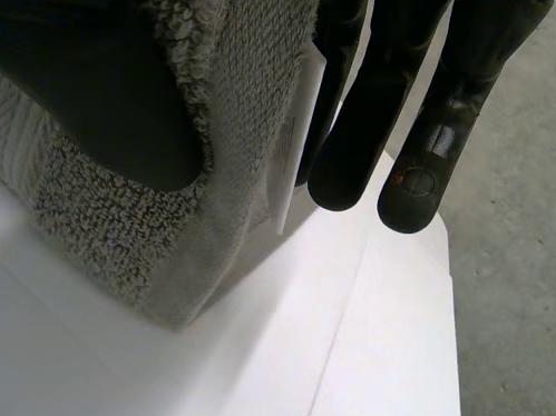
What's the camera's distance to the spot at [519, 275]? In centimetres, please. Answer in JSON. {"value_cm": 65.7}
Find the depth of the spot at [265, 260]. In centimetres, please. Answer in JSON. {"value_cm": 26.6}
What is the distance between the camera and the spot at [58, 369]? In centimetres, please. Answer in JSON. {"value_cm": 14.7}
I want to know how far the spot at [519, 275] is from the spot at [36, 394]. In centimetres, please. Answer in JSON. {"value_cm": 68.2}
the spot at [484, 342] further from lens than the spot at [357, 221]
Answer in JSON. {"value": true}
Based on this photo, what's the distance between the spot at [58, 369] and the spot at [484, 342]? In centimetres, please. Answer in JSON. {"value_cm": 72.9}
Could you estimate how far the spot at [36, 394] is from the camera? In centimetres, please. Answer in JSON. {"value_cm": 13.8}
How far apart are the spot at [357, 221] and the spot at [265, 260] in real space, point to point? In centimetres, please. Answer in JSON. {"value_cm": 15.7}
